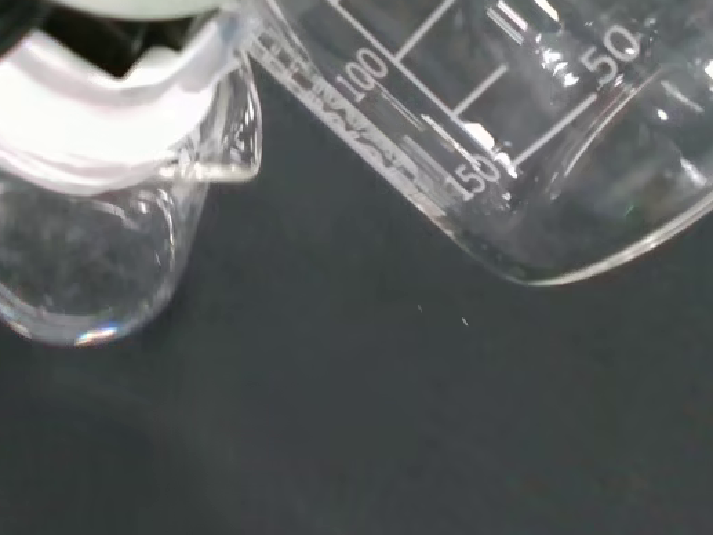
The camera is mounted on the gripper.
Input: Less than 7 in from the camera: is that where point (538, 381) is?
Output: no
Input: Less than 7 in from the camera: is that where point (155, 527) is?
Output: no
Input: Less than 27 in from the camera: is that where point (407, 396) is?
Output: yes
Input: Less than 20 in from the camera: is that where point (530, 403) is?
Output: yes
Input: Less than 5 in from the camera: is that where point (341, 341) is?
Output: no
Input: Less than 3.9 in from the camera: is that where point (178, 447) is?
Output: no
